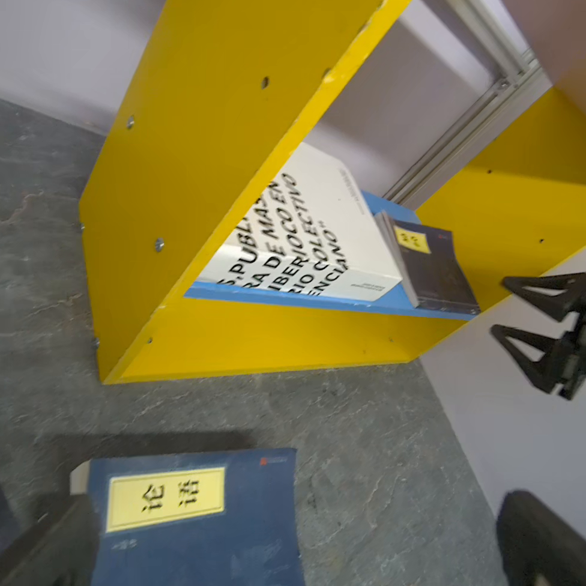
1. Mirror this picture across its horizontal midline: is the smaller navy book at (196, 585) now right or left of centre?
left
2. To push the smaller navy book at (196, 585) closer to the white book at (304, 245), which way in the camera image should the gripper shove it, right or left?
right
3. Counting pixel rows from the top of the image, which of the smaller navy book at (196, 585) or the white book at (304, 245) has the lower row index?
the white book
